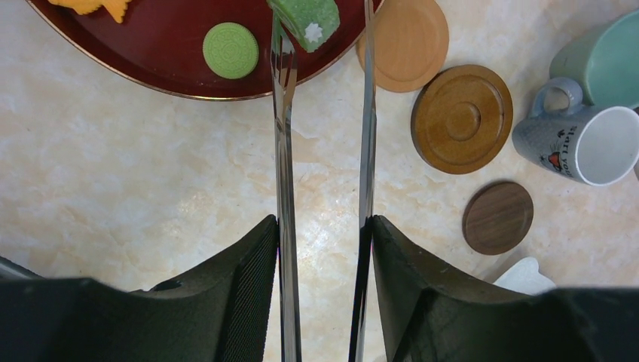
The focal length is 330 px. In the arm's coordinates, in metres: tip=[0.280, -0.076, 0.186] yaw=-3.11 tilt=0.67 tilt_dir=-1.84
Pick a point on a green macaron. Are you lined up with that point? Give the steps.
Green macaron: pixel (229, 47)
Spot straight below the gripper: (283, 160)
Offset right in the image: about -0.043 m
Offset up in the image: about 0.098 m
Image right, in the arm's axes = (cos(yaw), sin(yaw)) = (cos(-3.11), sin(-3.11)) = (-1.000, -0.032)
Image up, in the arm's axes = (-sin(yaw), cos(yaw)) = (0.032, -1.000)
Move = offset right * image right + offset up * image up = -0.043 * (-1.000, -0.032) + 0.098 * (0.032, -1.000) = (0.046, -0.097) m
New position = tip + move = (0.280, -0.076) + (0.046, -0.097) = (0.326, -0.173) m
Distance to move = sqrt(0.046^2 + (-0.097)^2) = 0.107 m
Lined up (within 0.02 m)? 0.107 >= 0.02, so no
